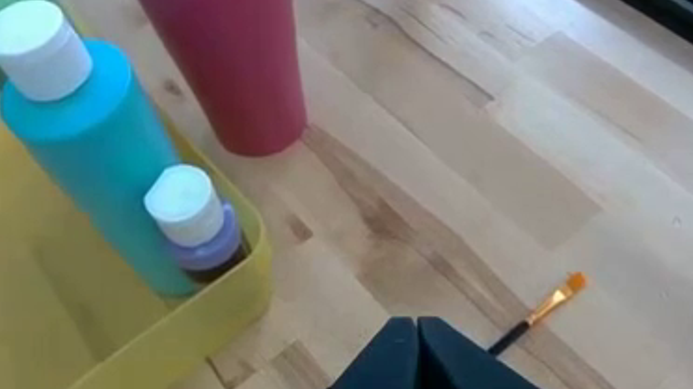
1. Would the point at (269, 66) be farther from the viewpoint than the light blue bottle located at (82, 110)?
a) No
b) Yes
b
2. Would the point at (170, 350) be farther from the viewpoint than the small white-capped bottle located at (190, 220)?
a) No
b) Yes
b
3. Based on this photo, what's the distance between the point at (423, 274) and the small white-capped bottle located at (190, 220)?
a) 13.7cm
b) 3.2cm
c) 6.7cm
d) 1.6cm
a
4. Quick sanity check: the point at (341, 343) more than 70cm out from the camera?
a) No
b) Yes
a
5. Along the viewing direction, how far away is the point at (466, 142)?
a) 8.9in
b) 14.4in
b
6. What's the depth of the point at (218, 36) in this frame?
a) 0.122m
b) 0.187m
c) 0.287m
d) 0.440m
c
